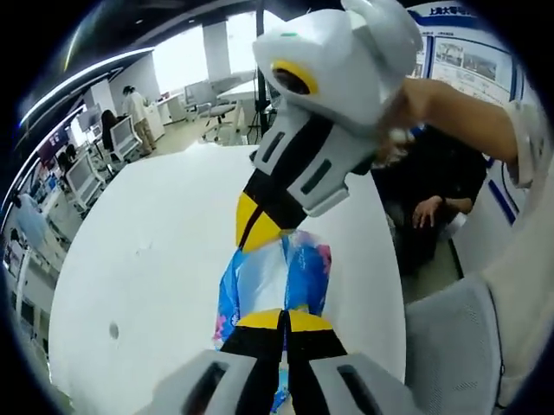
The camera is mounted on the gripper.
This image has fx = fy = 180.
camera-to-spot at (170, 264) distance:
33.1cm
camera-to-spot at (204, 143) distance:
226.3cm
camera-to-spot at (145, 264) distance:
33.0cm
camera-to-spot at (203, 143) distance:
225.1cm
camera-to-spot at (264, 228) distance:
13.1cm
